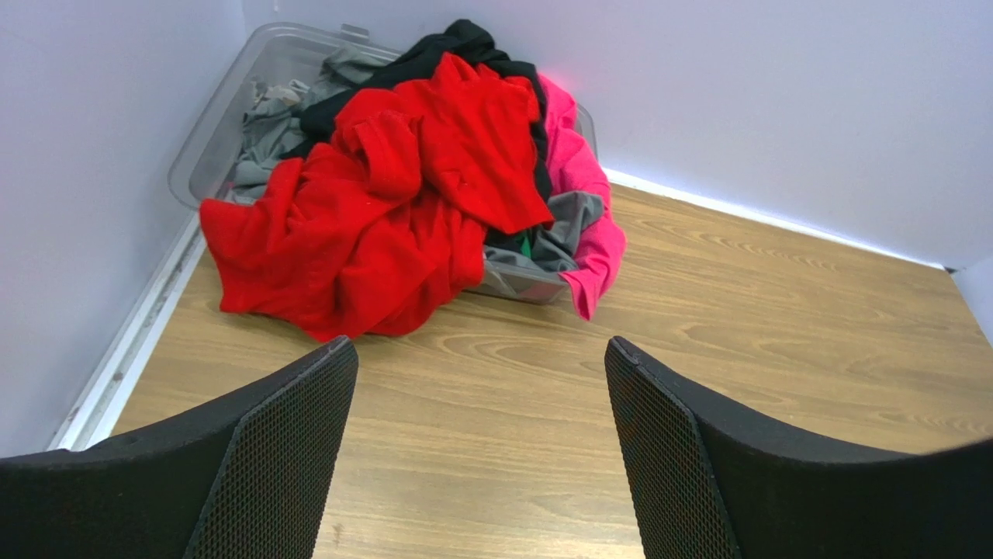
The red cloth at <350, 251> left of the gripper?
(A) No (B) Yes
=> (B) Yes
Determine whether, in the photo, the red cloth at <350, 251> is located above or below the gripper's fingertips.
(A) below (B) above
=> (B) above
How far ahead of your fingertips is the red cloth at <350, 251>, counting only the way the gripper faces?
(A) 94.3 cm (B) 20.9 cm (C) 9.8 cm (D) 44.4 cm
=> (B) 20.9 cm
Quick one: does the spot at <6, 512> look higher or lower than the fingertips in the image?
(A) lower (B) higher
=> (A) lower
